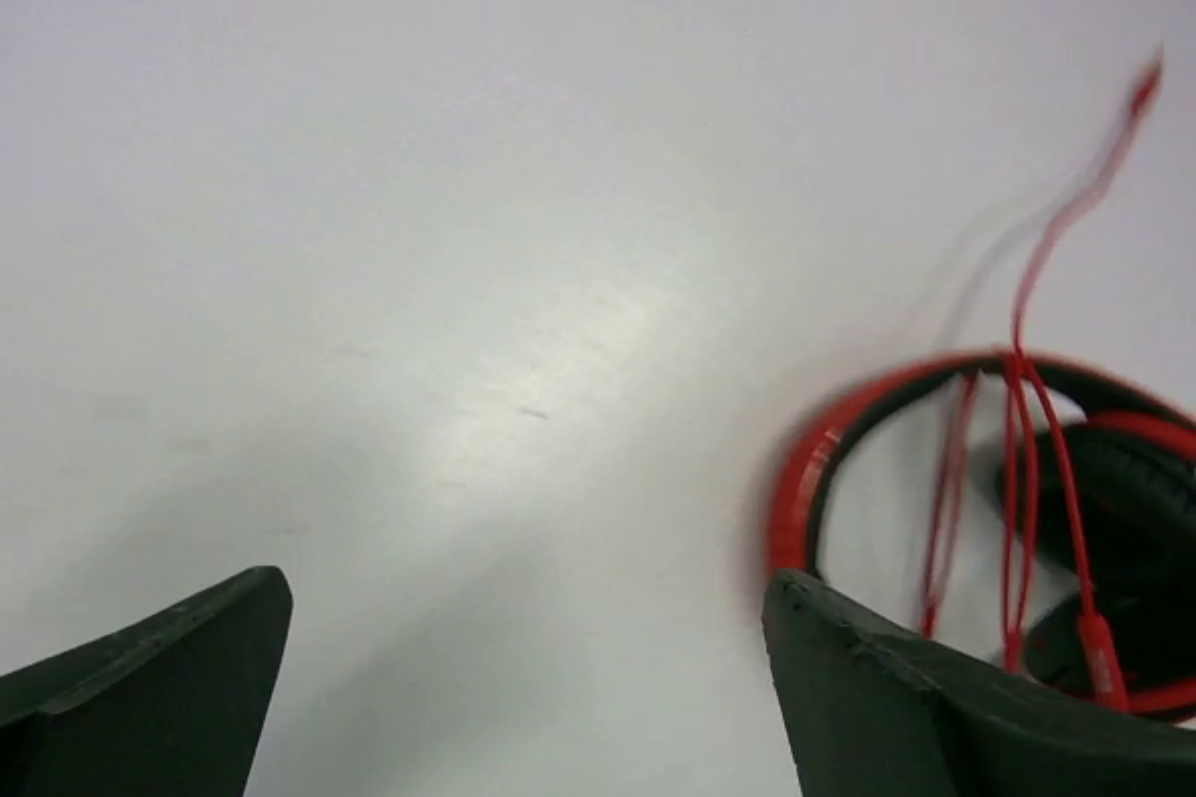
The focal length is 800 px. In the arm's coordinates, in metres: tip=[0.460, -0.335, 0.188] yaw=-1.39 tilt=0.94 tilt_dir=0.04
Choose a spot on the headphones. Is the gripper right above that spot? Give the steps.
Headphones: pixel (1130, 451)
Spot straight below the gripper: (459, 556)
Error right in the image ≈ 0.254 m
Error up in the image ≈ 0.040 m
Image right, in the arm's axes = (cos(yaw), sin(yaw)) = (cos(-1.39), sin(-1.39)) = (0.180, -0.984)
Image up, in the arm's axes = (-sin(yaw), cos(yaw)) = (0.984, 0.180)
Move = error right × image right + error up × image up = 0.254 × (0.180, -0.984) + 0.040 × (0.984, 0.180) = (0.085, -0.243) m
New position = tip + move = (0.460, -0.335) + (0.085, -0.243) = (0.545, -0.578) m
Length of the move = √(0.085² + (-0.243)²) = 0.257 m
Lined up (within 0.02 m)? 0.257 ≥ 0.02, so no
